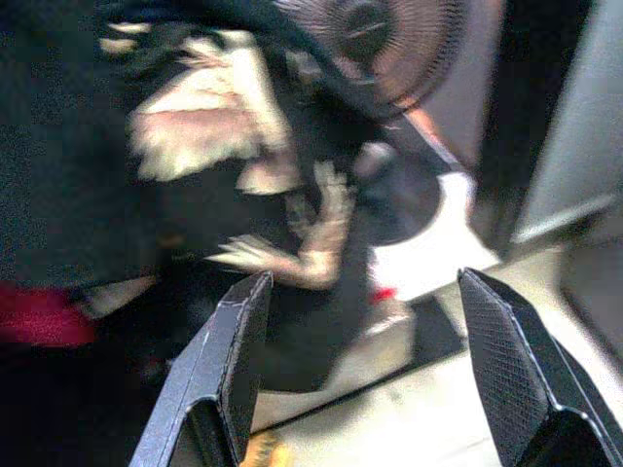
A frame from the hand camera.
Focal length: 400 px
1. Using depth, how far is point column 587, row 327 from point column 539, row 116?
About 42.8 cm
2. From the camera, how far is point column 587, row 327?
About 74.5 cm
3. Between point column 539, row 116 and point column 349, row 423, which is nearer the lens?
Point column 539, row 116
